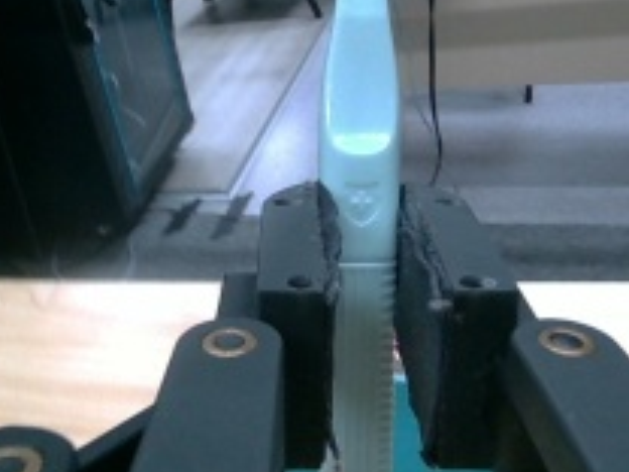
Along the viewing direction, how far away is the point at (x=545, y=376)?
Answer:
Its depth is about 6.6 cm.
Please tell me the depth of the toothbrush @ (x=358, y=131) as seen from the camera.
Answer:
Maybe 9.1 cm.
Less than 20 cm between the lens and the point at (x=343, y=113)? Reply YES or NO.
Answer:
YES
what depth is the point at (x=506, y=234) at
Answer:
148.4 cm or so.
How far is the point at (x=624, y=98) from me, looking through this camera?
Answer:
About 196.2 cm from the camera.
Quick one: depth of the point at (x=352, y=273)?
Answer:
Approximately 9.5 cm.
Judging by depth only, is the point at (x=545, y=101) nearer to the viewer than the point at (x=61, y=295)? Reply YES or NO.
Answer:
NO
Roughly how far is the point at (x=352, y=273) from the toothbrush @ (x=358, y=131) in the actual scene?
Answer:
~2.0 cm
